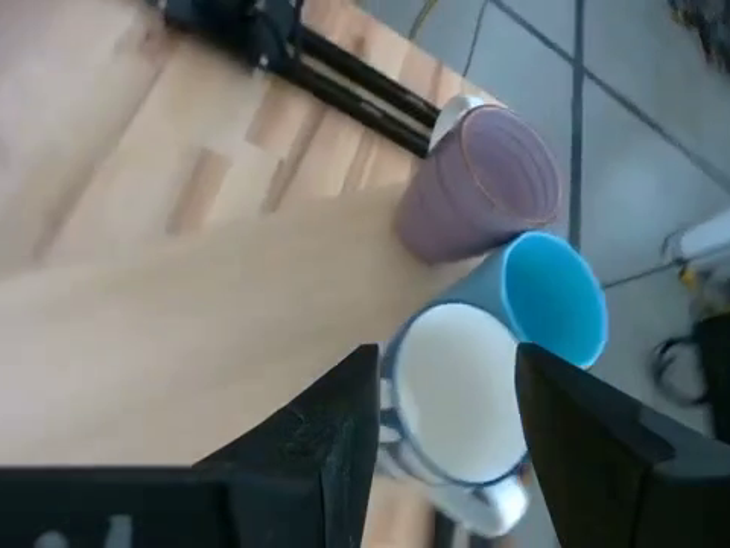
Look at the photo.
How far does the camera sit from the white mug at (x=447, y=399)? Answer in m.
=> 0.217 metres
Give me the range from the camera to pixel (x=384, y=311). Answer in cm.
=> 34.3 centimetres
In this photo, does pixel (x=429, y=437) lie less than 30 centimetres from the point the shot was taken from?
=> yes
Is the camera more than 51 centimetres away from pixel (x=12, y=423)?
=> no
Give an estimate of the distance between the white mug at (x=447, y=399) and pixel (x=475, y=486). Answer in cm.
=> 3.8 centimetres
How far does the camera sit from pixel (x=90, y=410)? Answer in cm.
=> 24.7 centimetres
